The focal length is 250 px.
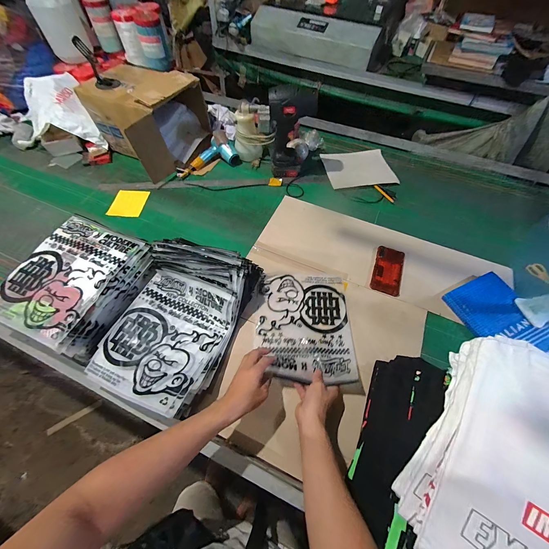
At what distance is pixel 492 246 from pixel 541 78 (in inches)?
38.82

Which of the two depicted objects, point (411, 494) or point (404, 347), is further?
point (404, 347)

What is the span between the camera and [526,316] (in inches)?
25.20

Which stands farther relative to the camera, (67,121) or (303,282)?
(67,121)

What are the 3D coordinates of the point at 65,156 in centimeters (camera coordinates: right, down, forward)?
(-88.8, -50.1, 105.2)

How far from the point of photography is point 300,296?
2.293 ft

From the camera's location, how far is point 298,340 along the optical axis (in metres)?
0.628

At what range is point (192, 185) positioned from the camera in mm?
966

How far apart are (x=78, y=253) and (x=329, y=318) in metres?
0.671

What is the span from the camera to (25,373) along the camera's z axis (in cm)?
141.2

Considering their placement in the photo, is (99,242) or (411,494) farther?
(99,242)

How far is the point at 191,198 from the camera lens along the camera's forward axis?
924 millimetres

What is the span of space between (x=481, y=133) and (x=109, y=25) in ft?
6.462

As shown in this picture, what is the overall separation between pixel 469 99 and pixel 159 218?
5.536ft

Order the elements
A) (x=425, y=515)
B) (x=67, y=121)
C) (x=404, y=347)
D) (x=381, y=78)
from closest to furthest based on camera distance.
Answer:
(x=425, y=515) < (x=404, y=347) < (x=67, y=121) < (x=381, y=78)

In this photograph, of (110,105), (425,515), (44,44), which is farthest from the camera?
(44,44)

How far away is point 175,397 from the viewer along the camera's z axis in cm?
49.5

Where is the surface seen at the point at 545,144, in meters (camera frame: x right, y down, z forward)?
(1.420, -0.679, 1.297)

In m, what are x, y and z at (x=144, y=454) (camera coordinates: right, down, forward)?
(-0.191, 0.265, 0.364)

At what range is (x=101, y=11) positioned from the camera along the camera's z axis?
44.97 inches

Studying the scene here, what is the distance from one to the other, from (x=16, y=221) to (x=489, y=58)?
214.0 centimetres

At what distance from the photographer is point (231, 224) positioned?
84.8 centimetres

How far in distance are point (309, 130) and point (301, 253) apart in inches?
22.92
